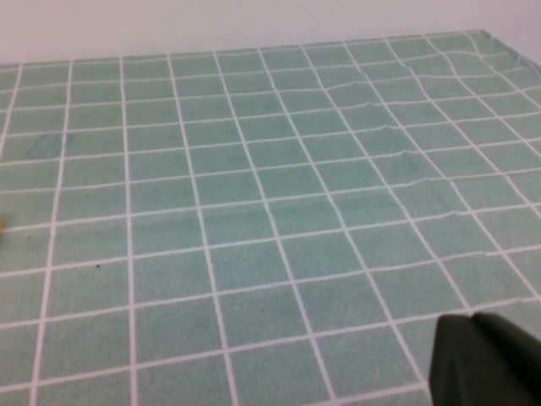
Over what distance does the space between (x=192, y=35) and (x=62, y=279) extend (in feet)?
1.046

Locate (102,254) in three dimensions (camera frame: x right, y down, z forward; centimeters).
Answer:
(-10.3, 2.5, 32.0)

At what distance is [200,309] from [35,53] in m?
0.355

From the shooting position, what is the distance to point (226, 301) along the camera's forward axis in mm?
297

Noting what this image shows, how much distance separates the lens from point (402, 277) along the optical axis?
31.8 cm

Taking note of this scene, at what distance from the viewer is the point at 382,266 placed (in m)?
0.323

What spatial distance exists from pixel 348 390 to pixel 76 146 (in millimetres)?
279

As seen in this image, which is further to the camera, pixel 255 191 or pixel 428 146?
pixel 428 146

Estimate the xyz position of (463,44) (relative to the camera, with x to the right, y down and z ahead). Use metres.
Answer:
(0.218, -0.191, 0.579)

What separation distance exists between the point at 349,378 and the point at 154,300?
0.117 m

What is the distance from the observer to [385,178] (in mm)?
392

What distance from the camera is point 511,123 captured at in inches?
18.15

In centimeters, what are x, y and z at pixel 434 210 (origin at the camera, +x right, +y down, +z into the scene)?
(11.8, -0.3, 36.6)

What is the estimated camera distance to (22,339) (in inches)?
10.69

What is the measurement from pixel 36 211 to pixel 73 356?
0.123 m

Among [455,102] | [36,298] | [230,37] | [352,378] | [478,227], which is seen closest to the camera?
[352,378]

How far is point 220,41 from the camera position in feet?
1.772

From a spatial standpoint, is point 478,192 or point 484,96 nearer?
point 478,192

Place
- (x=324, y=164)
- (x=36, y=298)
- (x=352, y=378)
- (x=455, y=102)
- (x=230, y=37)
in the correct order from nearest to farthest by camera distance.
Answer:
(x=352, y=378) → (x=36, y=298) → (x=324, y=164) → (x=455, y=102) → (x=230, y=37)

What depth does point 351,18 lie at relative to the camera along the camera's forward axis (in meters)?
0.558

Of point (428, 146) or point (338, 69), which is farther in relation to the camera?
point (338, 69)

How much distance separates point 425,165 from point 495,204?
0.199ft

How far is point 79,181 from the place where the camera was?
37.3 cm
